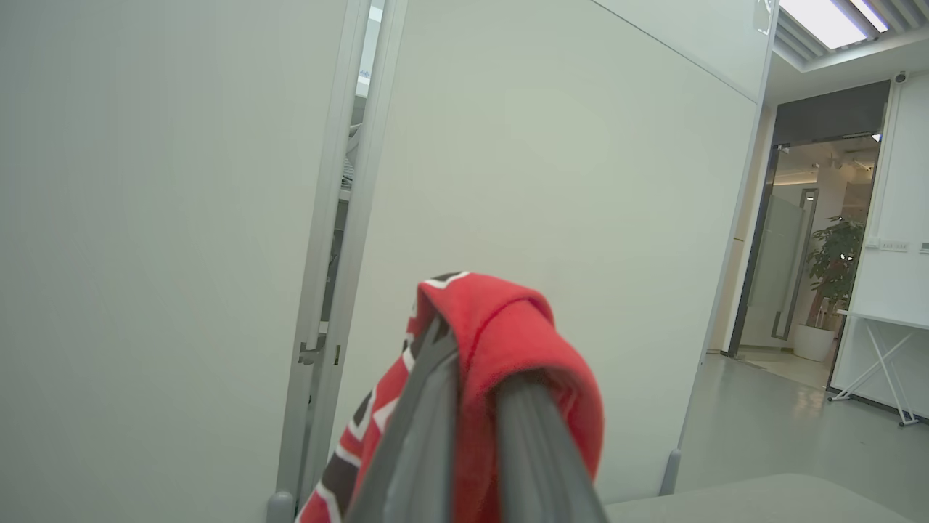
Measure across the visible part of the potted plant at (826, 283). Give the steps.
Physical size ≈ 153.7 cm
Edge pixels: (810, 359), (842, 216)
Apparent size = √((842 - 810)² + (359 - 216)²) = 147 px
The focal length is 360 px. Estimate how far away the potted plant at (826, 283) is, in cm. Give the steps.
Distance from the camera = focal length × physical size / apparent size = 360 × 153.7 / 147 = 376.4 cm
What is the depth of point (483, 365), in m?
0.072
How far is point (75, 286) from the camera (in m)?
0.453
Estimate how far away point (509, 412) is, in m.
0.066
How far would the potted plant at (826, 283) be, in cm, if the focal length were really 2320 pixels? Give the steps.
Distance from the camera = focal length × physical size / apparent size = 2320 × 153.7 / 147 = 2425.7 cm
